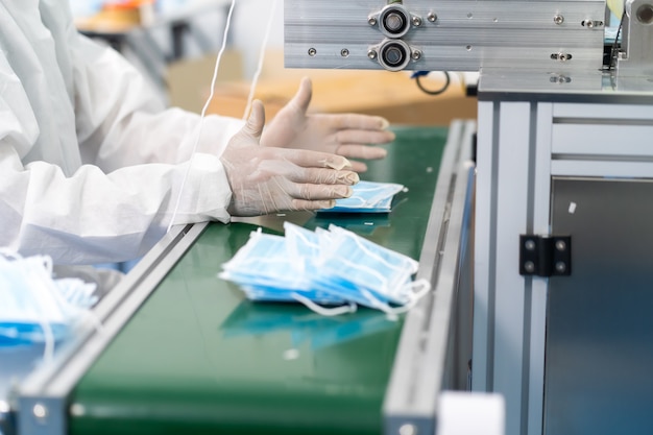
From the white latex glove located at 281,174, how far is the black hinge located at 545,256 in m? Just the number. Answer: 0.36
More than 0.03 metres wide: is that true of the black hinge? (yes/no) Answer: yes
